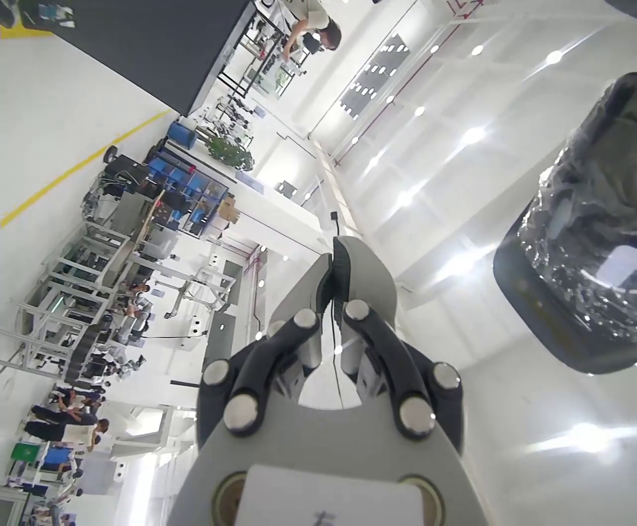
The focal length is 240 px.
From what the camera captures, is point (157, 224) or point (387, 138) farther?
point (387, 138)

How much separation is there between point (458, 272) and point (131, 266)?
16.760 feet

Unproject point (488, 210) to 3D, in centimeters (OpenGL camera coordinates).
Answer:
(250.2, 65.4, -362.2)

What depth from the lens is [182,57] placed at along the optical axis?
4.005 feet

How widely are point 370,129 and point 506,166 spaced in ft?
14.812

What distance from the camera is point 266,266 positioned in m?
7.618

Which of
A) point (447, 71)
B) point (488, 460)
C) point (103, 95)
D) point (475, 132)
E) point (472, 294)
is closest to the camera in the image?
point (103, 95)

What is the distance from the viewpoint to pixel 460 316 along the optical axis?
134.46 inches

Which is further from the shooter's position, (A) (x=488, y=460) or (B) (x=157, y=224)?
(B) (x=157, y=224)

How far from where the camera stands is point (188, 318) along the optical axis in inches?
226.09

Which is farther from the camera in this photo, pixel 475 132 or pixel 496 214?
pixel 475 132

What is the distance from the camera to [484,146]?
4.203 metres

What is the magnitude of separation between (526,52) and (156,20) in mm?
6307

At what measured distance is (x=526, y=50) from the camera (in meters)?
4.258

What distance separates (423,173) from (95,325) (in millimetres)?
6032

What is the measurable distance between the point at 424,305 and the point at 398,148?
13.273 ft

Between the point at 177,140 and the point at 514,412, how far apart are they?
7172 millimetres

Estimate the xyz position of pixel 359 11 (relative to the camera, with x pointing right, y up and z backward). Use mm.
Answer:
(842, 6193, -5722)

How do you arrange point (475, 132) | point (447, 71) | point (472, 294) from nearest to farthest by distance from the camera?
point (472, 294), point (475, 132), point (447, 71)

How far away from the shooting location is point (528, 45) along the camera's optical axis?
167.93 inches

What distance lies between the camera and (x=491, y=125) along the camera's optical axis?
4270 millimetres

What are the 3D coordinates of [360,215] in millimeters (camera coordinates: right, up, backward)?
(893, 965, -6069)

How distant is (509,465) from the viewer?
2.445 meters
